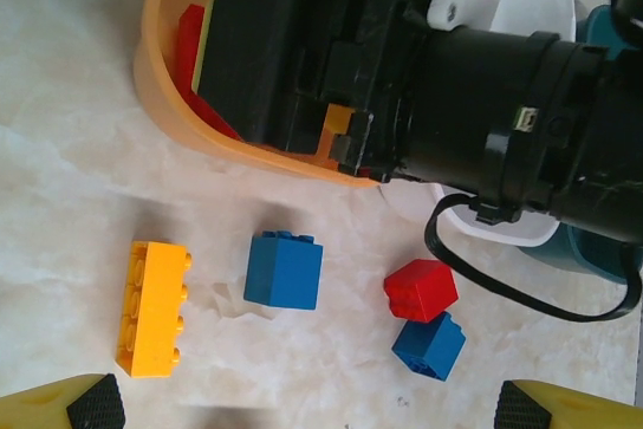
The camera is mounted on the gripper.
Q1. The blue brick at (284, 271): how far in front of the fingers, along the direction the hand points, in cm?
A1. Roughly 15.4 centimetres ahead of the tips.

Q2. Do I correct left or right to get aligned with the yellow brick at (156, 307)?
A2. Should be left.

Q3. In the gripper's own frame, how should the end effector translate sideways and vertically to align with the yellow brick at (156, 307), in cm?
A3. The gripper should go 7.2 centimetres left and 5.7 centimetres down.

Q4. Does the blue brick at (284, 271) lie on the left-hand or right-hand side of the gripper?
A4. left

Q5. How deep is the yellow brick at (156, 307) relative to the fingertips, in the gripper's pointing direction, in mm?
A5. That'd be 111 millimetres.

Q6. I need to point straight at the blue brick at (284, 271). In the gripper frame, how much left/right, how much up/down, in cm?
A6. To line the gripper up with the blue brick at (284, 271) in its own frame, it should move 1.4 centimetres left and 6.2 centimetres down.

